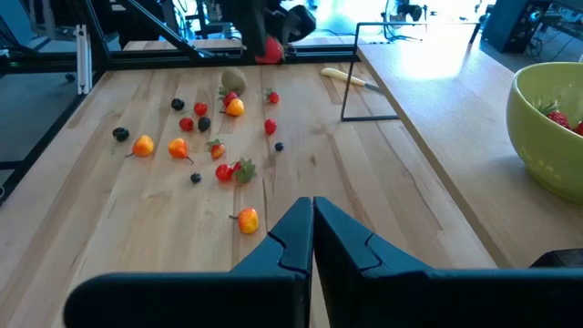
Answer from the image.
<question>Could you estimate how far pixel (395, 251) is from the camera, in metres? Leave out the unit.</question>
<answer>0.067</answer>
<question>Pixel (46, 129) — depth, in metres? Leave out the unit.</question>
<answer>0.543</answer>
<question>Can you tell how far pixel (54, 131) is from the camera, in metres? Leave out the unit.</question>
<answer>0.526</answer>
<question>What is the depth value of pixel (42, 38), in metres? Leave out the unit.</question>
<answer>0.738</answer>
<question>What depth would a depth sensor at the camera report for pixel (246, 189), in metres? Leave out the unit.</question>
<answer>0.432</answer>
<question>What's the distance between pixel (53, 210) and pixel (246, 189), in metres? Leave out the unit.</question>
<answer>0.263</answer>
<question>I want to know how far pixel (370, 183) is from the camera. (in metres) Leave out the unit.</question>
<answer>0.446</answer>
